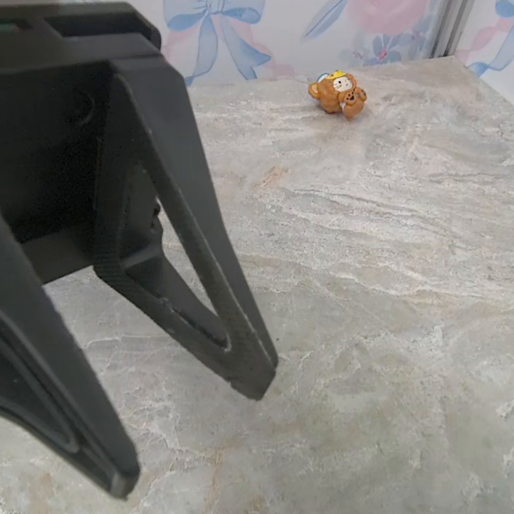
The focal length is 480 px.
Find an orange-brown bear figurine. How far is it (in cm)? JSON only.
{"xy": [338, 90], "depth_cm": 59.8}
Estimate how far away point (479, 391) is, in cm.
39.1
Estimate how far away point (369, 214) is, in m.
0.51
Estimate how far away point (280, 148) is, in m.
0.57
